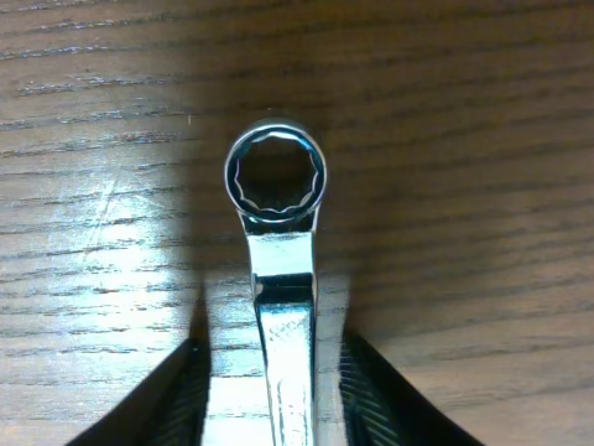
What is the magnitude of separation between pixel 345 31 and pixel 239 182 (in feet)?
0.108

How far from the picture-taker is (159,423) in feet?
0.189

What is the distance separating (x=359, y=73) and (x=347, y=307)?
0.163ft

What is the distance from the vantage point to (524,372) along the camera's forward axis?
103 mm

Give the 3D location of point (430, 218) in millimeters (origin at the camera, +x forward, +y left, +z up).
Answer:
(85, -27, 1)

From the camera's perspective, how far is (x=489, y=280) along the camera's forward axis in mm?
92

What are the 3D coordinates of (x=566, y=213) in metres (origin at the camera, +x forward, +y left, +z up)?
(0.086, -0.055, 0.002)

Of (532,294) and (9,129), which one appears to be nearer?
(9,129)

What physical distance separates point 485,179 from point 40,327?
10.3 cm

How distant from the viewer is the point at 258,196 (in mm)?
78

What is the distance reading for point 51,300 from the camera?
8.6cm

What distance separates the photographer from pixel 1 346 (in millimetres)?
90

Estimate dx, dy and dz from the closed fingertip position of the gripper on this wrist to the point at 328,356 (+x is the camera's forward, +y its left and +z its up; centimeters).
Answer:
(0.2, -1.5, 0.3)

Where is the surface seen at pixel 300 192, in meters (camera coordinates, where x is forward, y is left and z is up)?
(0.079, 0.000, 0.006)

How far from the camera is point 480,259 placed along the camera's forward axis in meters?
0.089

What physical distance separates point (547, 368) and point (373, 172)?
69 millimetres

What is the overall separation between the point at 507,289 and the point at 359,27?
6.5 cm

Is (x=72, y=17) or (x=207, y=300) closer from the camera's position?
(x=72, y=17)

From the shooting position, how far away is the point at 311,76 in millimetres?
72

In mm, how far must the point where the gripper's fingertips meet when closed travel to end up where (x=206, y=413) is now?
22

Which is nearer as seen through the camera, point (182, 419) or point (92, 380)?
point (182, 419)

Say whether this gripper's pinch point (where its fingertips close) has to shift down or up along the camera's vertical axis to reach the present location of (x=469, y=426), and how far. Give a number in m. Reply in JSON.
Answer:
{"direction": "down", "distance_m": 0.020}

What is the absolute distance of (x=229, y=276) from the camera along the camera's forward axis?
87mm

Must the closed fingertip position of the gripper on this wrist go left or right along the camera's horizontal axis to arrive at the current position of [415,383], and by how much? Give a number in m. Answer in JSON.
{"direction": "right", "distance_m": 0.037}
